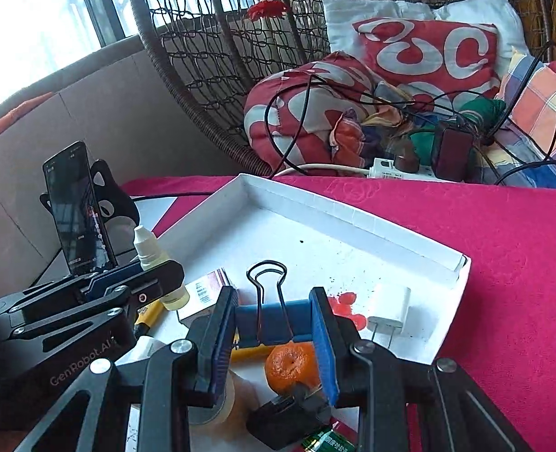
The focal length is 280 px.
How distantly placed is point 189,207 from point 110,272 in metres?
0.211

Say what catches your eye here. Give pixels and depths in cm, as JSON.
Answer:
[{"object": "blue binder clip", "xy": [273, 318], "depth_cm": 11.2}]

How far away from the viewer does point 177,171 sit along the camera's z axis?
62.2 cm

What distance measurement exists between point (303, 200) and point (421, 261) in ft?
0.401

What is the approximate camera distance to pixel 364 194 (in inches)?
11.62

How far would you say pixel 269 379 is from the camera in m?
0.156

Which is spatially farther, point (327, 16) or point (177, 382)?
point (327, 16)

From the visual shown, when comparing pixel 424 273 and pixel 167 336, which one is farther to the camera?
pixel 167 336

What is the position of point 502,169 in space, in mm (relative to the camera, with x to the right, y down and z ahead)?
(318, -78, 293)

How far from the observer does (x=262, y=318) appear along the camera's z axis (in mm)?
112

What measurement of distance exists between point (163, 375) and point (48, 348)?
7.3 cm

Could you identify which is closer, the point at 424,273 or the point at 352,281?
the point at 424,273

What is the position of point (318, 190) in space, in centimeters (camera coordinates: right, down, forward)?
(4.7, -4.1, 31.8)

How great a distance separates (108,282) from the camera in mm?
151

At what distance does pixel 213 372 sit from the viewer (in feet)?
0.228

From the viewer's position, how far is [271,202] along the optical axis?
0.299 meters

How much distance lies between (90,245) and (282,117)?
0.938 feet

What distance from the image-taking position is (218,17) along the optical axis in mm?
448
